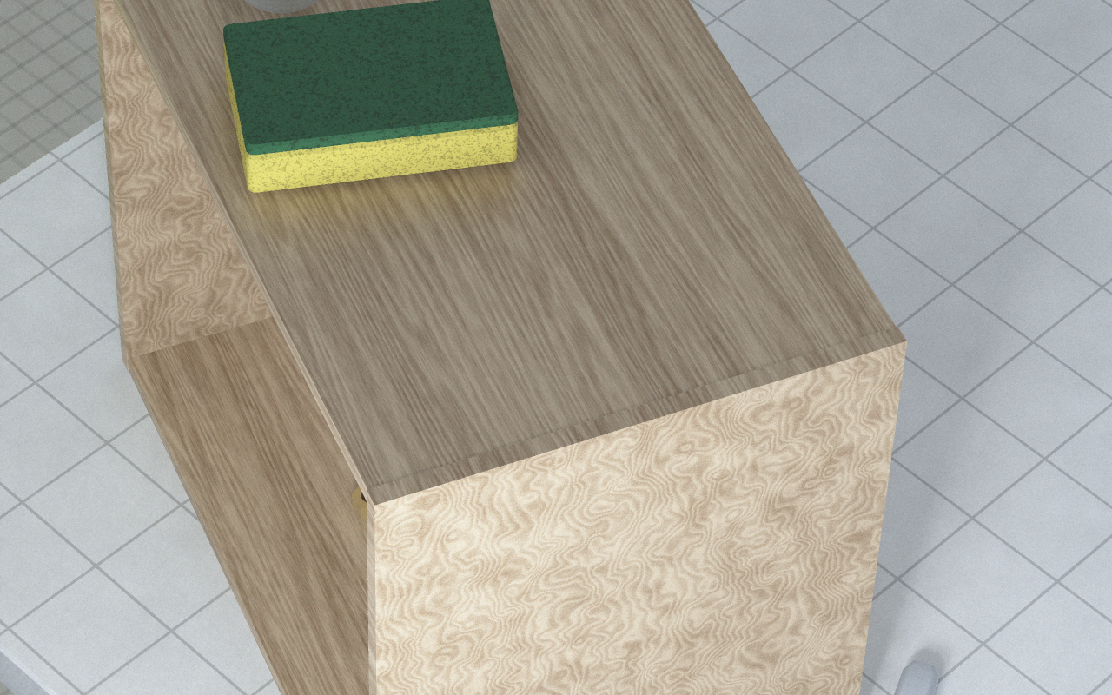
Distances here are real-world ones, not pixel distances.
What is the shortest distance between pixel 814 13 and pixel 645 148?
18.55 inches

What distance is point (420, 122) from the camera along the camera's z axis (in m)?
1.700

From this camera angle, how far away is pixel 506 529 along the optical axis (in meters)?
1.648

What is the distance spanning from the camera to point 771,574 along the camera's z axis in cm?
174.6

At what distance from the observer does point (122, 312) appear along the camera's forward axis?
1976 mm

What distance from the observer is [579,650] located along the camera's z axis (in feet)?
5.674

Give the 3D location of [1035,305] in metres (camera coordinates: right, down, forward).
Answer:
(0.237, -0.021, 2.052)

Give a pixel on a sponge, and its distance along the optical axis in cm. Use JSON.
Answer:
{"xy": [369, 94], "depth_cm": 171.0}

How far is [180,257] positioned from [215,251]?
18 mm

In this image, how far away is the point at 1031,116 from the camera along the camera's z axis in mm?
2139

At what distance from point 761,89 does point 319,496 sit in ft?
1.174

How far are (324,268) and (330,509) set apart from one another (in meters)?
0.280

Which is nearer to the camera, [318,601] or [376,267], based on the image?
[376,267]

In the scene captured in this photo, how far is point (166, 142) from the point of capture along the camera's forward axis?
1904mm

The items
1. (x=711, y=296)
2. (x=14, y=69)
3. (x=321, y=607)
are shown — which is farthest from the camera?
(x=14, y=69)

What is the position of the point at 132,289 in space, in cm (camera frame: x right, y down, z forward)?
(-20.1, -2.7, 196.7)

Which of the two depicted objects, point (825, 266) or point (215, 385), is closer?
point (825, 266)

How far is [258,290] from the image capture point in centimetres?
200.4
